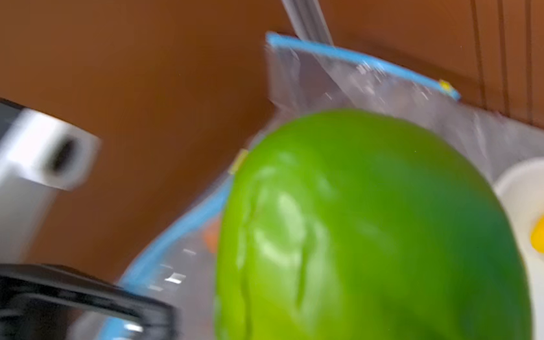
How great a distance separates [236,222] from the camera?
0.074 meters

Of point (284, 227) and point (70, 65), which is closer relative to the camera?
point (284, 227)

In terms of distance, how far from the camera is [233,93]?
0.775 m

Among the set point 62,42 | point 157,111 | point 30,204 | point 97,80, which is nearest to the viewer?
point 30,204

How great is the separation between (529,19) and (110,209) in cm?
62.9

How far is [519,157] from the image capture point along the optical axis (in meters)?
0.534

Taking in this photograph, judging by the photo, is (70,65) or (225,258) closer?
(225,258)

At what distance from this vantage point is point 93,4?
0.602 meters

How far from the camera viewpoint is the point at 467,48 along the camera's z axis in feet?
1.846

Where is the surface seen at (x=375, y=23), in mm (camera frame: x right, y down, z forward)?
(170, -224, 678)

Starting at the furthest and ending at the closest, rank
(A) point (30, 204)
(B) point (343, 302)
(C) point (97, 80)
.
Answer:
(C) point (97, 80), (A) point (30, 204), (B) point (343, 302)

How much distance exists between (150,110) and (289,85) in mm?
237

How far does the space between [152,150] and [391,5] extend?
1.376ft

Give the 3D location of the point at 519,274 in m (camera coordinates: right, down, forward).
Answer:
(0.043, 0.017, 0.071)

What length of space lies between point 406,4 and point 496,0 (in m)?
0.150

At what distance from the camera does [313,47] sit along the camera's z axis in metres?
0.554

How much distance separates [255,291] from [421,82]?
506 millimetres

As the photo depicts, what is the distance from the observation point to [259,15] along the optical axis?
0.751 meters

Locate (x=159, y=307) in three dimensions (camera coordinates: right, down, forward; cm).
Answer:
(-5.0, 6.0, 23.7)

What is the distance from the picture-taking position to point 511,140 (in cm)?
55.5

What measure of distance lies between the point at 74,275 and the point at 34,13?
0.427 metres

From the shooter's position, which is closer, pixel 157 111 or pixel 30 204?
pixel 30 204

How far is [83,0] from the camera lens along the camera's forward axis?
0.593 metres
